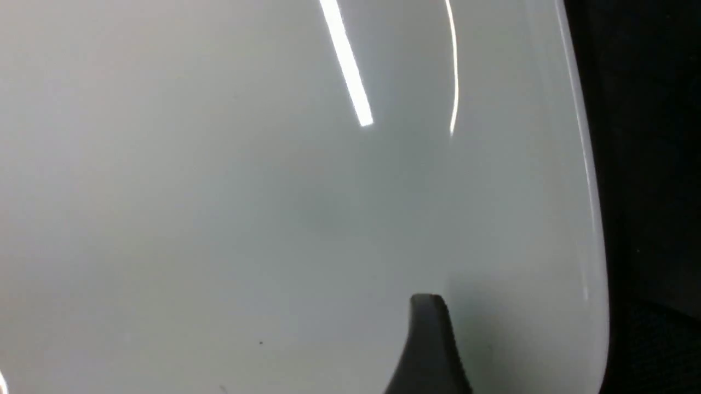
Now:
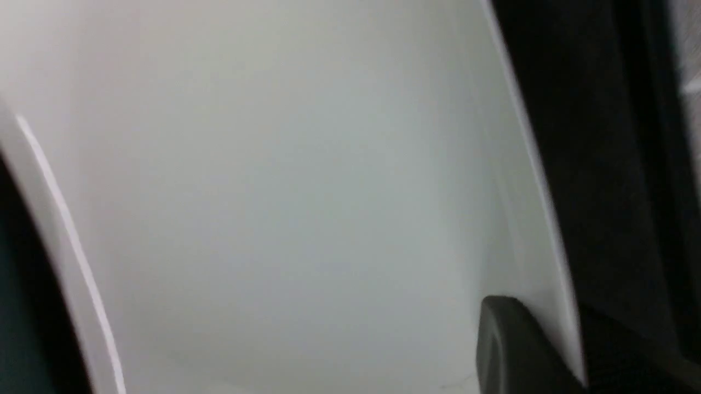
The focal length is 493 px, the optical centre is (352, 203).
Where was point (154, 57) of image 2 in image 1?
out of view
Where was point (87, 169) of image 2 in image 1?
out of view
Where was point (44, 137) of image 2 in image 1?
out of view
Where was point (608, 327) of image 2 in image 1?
on the gripper
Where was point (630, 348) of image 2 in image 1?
on the gripper
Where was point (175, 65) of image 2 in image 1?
out of view
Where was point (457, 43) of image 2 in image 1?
out of view
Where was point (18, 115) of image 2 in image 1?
out of view
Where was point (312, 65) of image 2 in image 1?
out of view
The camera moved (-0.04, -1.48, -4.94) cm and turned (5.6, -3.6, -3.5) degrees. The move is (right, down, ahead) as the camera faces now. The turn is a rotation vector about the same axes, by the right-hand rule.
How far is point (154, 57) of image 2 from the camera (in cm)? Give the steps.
Match in image 1: out of view, so can't triangulate
Estimated depth ≈ 19.7 cm
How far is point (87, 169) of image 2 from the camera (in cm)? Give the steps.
Match in image 1: out of view, so can't triangulate
Estimated depth ≈ 22.4 cm
